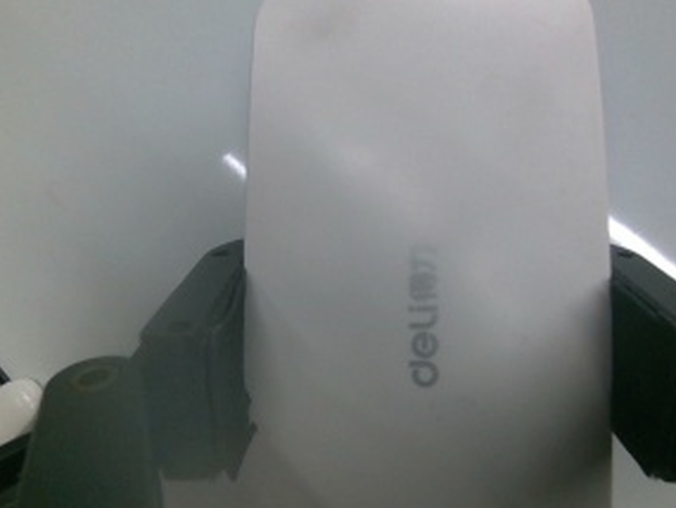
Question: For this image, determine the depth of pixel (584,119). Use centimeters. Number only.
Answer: 7.9

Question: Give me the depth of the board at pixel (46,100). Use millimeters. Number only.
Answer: 143

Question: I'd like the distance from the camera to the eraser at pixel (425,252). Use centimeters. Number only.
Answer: 7.6

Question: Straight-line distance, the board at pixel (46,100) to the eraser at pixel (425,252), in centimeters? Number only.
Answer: 12.1

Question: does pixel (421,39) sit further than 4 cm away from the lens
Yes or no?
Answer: yes

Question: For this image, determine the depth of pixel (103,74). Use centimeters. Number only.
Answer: 14.1

